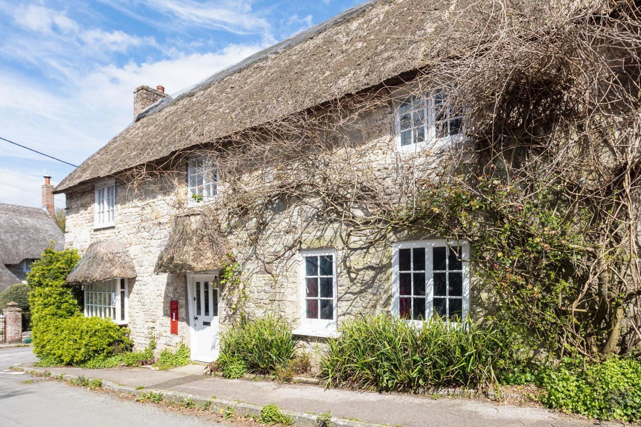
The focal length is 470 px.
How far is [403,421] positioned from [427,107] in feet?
14.6

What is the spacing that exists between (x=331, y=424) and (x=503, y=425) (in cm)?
199

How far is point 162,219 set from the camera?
1175cm

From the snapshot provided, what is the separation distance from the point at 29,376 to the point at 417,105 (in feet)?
35.1

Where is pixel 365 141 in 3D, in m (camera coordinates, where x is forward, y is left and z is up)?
(8.34, -0.79, 1.28)

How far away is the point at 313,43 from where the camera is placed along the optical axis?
11.8 meters

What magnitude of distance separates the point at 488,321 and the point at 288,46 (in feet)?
30.8

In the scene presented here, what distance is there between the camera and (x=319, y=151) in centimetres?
885

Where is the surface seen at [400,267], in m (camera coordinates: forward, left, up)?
(7.74, -1.31, -0.88)

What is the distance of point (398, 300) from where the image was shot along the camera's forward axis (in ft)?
25.1

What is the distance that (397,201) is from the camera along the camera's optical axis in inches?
304

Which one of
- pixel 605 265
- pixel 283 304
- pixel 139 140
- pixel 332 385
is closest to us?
pixel 605 265

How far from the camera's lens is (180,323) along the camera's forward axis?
11203mm

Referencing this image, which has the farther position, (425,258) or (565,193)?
(425,258)

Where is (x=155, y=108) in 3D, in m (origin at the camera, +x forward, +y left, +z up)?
(16.34, 5.69, 3.64)

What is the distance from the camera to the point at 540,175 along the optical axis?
647 cm

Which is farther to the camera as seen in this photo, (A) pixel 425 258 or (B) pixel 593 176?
(A) pixel 425 258

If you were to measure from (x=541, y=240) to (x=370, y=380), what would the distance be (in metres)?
3.22

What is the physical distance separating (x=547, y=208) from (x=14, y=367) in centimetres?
1309

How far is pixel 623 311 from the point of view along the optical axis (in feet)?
19.6

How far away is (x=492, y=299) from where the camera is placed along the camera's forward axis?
671 cm

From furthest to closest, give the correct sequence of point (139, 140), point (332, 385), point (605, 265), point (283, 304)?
point (139, 140)
point (283, 304)
point (332, 385)
point (605, 265)

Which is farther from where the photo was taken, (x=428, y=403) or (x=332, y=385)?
(x=332, y=385)
